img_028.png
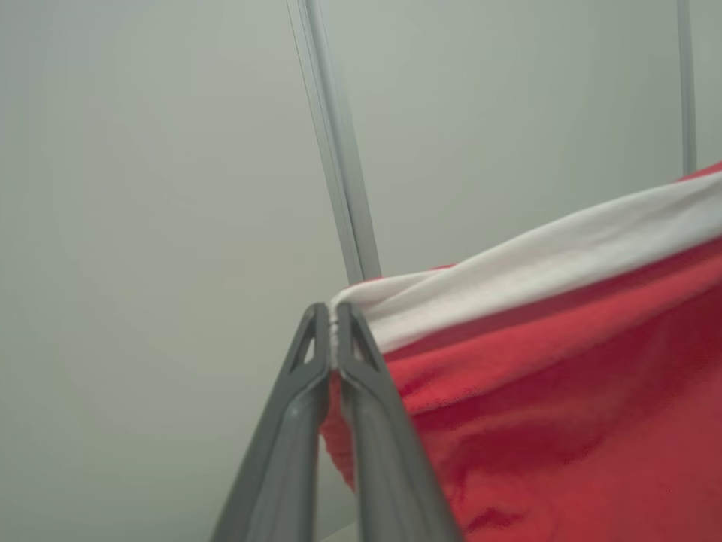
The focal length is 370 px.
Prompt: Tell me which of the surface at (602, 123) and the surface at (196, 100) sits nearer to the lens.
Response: Going with the surface at (196, 100).

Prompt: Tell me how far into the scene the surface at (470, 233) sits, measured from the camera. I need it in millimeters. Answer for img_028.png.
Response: The camera is 801 millimeters from the surface at (470, 233).

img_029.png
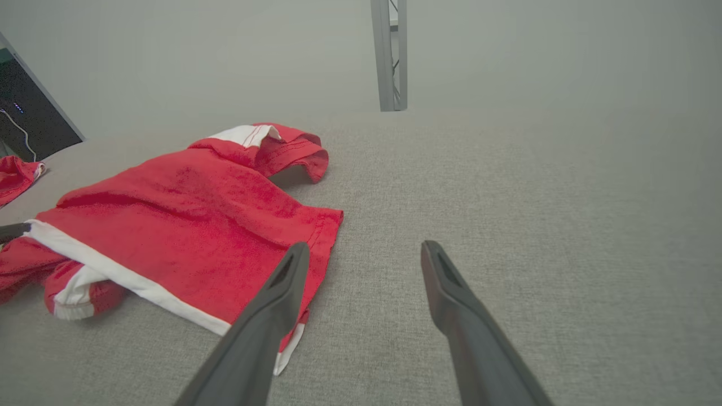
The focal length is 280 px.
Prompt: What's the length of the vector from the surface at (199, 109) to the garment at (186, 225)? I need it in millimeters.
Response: 713 millimeters

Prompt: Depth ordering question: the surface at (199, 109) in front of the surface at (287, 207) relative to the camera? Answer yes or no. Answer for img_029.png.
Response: No.

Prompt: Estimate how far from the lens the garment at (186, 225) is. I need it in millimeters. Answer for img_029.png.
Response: 205 millimeters, roughly.

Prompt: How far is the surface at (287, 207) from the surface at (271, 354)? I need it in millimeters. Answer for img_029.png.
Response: I get 160 millimeters.

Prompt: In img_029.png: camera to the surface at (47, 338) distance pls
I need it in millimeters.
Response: 197 millimeters or so.

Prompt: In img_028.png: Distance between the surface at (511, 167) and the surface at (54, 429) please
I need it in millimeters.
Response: I'd say 957 millimeters.

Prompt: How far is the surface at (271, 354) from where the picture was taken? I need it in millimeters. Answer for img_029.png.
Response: Estimated at 71 millimeters.

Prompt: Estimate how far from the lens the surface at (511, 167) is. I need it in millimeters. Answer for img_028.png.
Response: It's 826 millimeters away.

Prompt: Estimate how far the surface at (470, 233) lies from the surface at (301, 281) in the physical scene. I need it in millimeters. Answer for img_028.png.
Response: Roughly 383 millimeters in a straight line.

